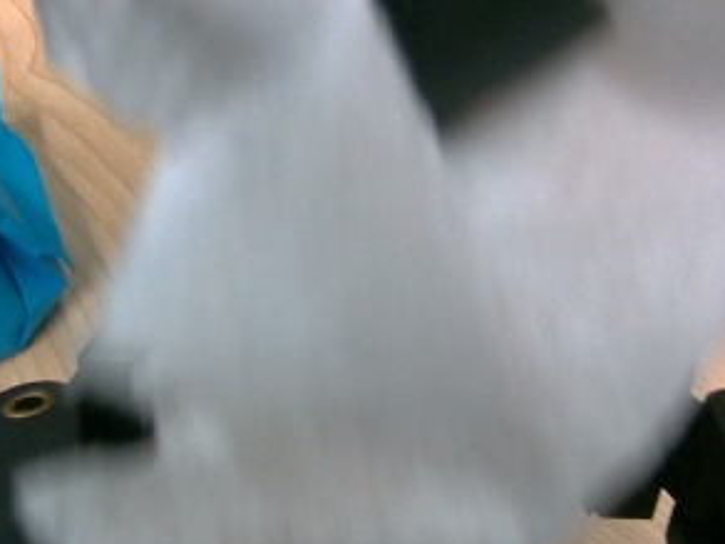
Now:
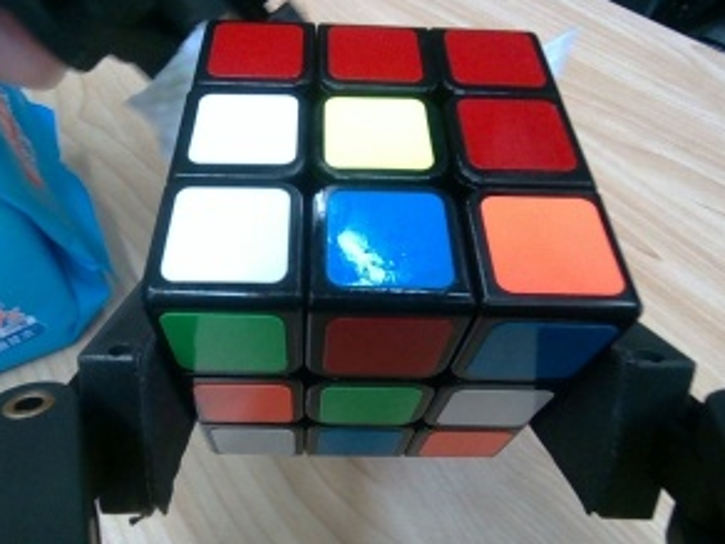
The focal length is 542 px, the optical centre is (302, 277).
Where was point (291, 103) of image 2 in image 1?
out of view
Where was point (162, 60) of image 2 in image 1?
out of view
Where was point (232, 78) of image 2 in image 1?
moved
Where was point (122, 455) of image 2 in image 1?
out of view
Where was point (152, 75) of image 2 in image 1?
out of view
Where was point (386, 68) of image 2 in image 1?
out of view
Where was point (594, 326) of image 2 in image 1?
on the gripper
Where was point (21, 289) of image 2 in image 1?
out of view
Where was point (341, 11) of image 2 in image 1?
out of view
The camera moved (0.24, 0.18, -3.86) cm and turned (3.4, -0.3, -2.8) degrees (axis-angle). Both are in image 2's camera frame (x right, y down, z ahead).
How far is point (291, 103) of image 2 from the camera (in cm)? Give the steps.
Match in image 1: out of view, so can't triangulate
Depth by eye ≈ 7.0 cm
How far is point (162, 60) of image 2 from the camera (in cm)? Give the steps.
Match in image 1: out of view, so can't triangulate
Depth by eye ≈ 10.2 cm
